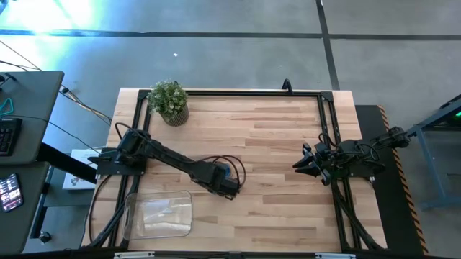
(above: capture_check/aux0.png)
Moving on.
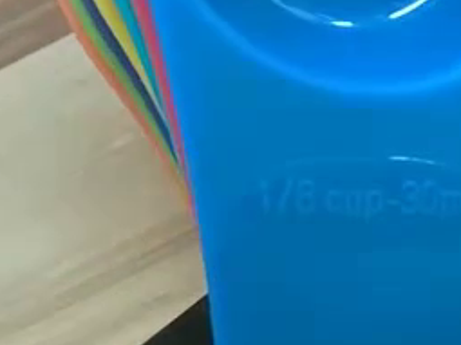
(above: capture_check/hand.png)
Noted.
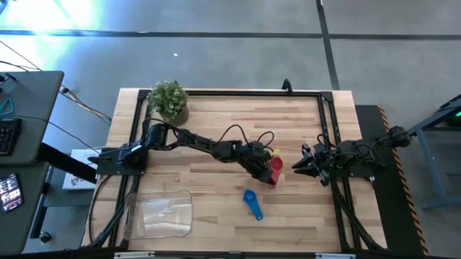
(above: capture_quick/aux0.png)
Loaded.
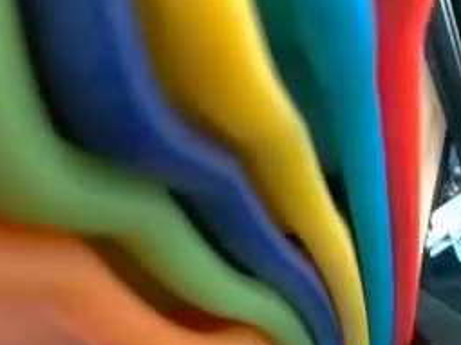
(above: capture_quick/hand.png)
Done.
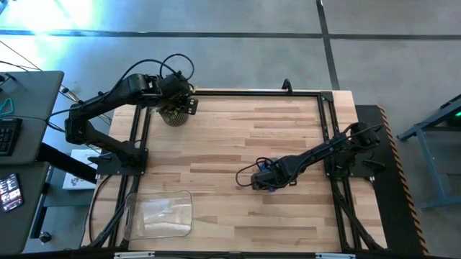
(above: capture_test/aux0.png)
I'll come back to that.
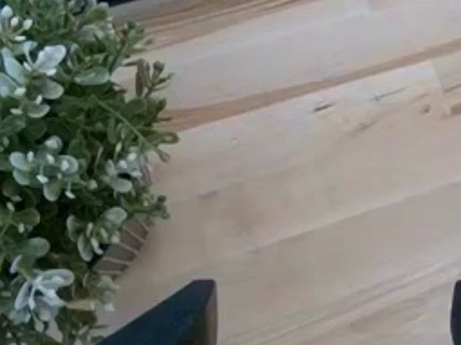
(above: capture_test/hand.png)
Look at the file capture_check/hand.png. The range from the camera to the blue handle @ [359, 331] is 2.6 in.
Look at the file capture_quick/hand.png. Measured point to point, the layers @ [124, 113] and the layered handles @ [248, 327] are 1.3 in apart.
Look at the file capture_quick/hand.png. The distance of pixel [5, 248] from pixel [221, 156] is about 1.0 in.
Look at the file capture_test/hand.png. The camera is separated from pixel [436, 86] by 15.8 in.
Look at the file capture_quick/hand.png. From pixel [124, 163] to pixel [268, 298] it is 1.0 in.
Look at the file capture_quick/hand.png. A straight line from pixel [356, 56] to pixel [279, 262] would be 1.0 in long.
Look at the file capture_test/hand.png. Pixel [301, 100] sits 15.6 in from the camera.
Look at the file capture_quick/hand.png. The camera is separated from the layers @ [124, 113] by 2.4 in.
